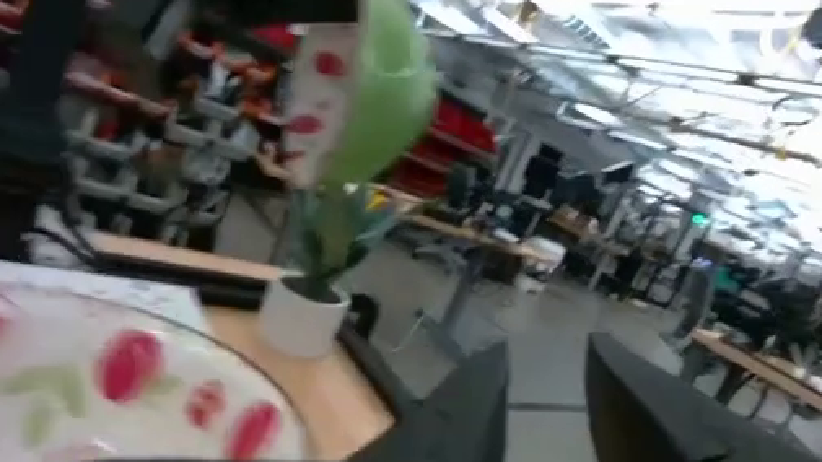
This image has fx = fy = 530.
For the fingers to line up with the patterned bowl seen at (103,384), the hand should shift 12.6 cm to the left.
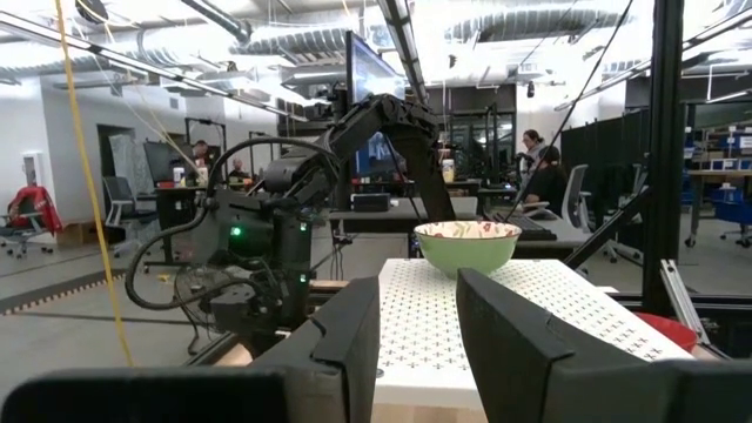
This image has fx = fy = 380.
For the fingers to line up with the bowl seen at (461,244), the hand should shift 7.4 cm to the right.
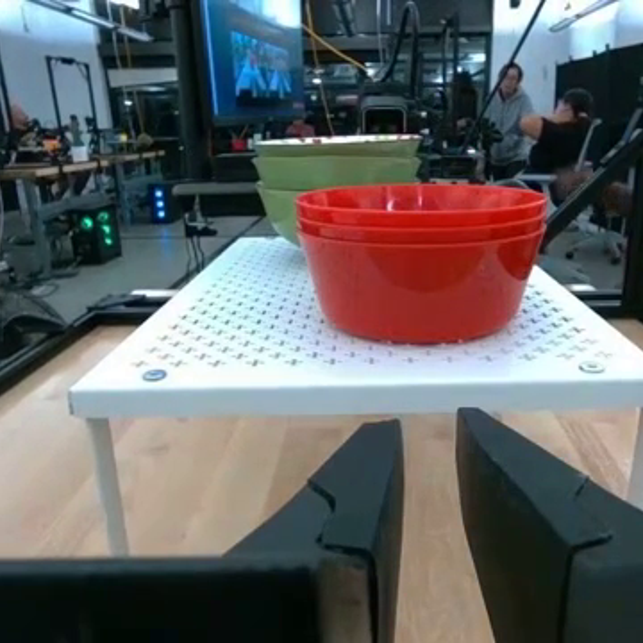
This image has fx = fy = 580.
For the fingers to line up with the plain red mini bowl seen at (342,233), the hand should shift 2.2 cm to the left.
